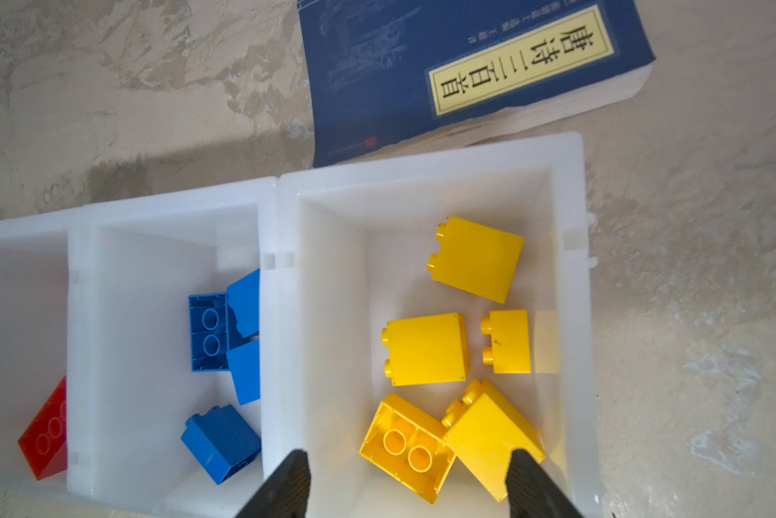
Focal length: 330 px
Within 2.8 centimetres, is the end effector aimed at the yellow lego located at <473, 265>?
Nope
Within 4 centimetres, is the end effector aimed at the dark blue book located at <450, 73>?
Nope
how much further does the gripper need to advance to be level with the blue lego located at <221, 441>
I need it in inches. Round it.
Around 3 inches forward.
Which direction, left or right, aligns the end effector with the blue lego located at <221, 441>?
It's left for the blue lego located at <221, 441>.
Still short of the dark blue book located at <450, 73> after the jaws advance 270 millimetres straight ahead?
Nope
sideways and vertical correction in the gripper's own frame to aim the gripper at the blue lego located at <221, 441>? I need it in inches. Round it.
In the gripper's own frame, pointing the fingers straight at the blue lego located at <221, 441> calls for a shift of 5 inches left and 4 inches down.
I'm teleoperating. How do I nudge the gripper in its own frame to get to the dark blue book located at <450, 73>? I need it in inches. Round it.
The gripper should go 1 inch right, 4 inches up and 6 inches forward.
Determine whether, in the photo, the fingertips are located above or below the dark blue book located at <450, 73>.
The fingertips appear below the dark blue book located at <450, 73> in the photo.
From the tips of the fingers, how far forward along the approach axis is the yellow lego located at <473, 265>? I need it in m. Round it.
Something like 0.09 metres.
